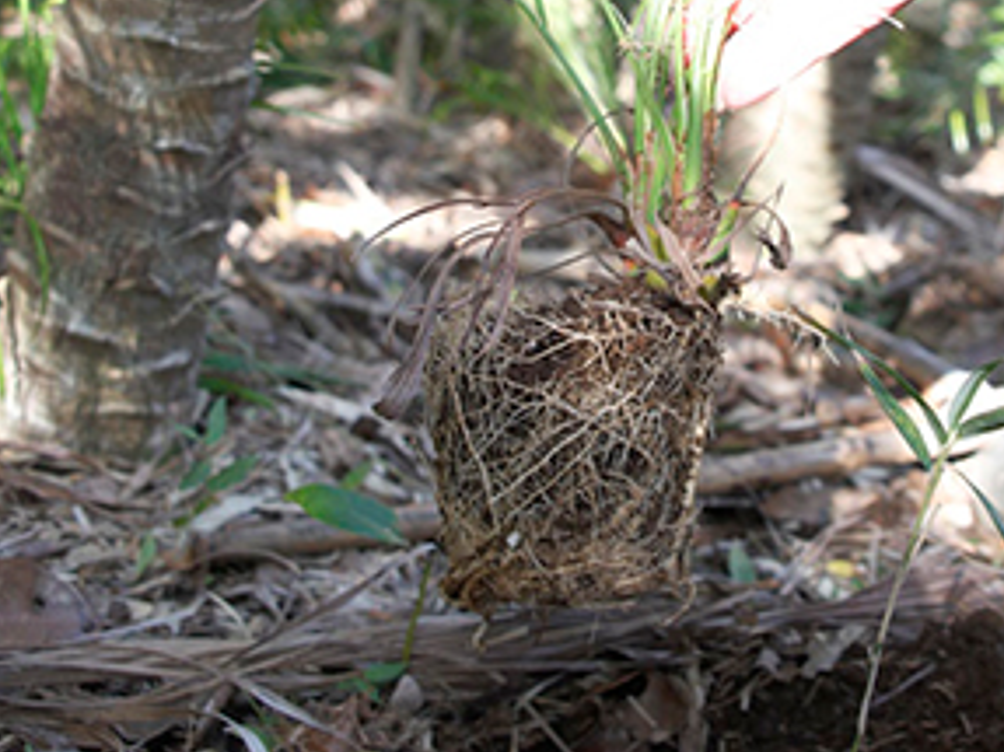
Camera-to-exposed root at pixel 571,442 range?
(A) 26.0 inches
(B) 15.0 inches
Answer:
(A)
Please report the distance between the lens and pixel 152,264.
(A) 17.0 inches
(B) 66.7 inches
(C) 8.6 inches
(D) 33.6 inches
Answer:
(D)
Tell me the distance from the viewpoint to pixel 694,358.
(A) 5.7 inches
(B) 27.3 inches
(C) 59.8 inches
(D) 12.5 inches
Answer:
(B)
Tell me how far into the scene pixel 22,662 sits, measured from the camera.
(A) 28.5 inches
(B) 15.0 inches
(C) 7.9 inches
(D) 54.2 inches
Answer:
(A)
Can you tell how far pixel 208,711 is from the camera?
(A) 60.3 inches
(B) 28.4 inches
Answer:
(B)
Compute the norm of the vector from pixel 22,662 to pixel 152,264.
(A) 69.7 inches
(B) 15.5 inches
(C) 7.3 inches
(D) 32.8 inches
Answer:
(C)
